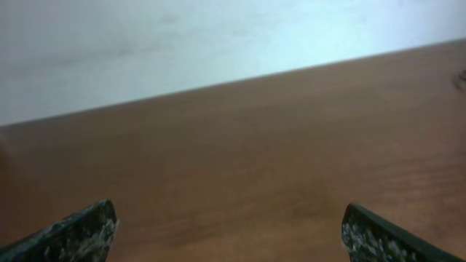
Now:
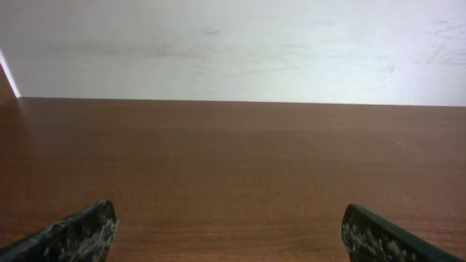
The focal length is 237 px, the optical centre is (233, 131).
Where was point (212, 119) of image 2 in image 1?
[192, 108]
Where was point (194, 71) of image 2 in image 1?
[163, 63]
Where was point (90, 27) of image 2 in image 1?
[44, 40]
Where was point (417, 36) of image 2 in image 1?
out of view
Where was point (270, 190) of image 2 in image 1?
[258, 166]
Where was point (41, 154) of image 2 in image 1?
[24, 180]
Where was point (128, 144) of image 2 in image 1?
[110, 151]
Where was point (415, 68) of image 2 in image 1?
[388, 10]
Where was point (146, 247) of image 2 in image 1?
[141, 249]
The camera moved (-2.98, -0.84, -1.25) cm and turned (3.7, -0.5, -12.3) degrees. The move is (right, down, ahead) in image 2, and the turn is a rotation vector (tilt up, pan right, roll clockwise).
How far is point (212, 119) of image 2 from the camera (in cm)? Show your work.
Match in image 1: (192, 108)
Lens distortion: small
Corrected for the turn = (192, 108) rotated by (-3.7, 0.5, 12.3) degrees = (198, 115)
Parallax in x = 198 − 212 = -14 px
Pixels from centre = 198 − 233 = -35 px
Depth = (focal length × move right − pixels from centre × move ahead) ÷ parallax = (237 × (-2.98) − (-35) × (-1.25)) ÷ (-14) = (-706.26 − 43.75) ÷ (-14) = -750.01 ÷ (-14) = 53.6 cm
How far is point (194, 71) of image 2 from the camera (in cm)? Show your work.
Match in image 1: (163, 63)
Lens distortion: small
Corrected for the turn = (163, 63) rotated by (-3.7, 0.5, 12.3) degrees = (181, 67)
Parallax in x = 181 − 194 = -13 px
Pixels from centre = 181 − 233 = -52 px
Depth = (focal length × move right − pixels from centre × move ahead) ÷ parallax = (237 × (-2.98) − (-52) × (-1.25)) ÷ (-13) = (-706.26 − 65) ÷ (-13) = -771.26 ÷ (-13) = 59.3 cm
